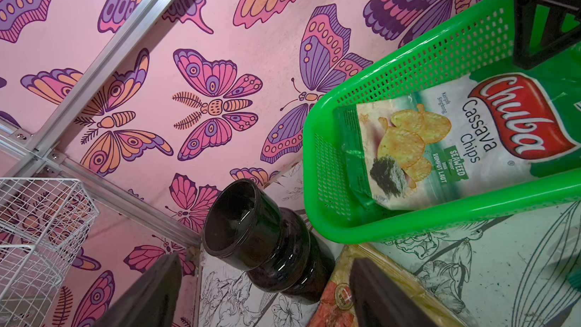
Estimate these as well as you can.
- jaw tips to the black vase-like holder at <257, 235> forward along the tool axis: 12.1cm
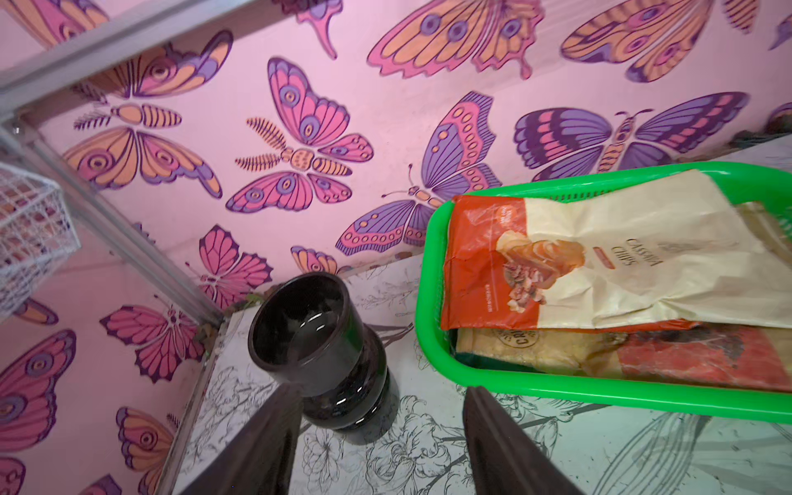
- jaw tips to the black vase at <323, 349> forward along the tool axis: 8.7cm
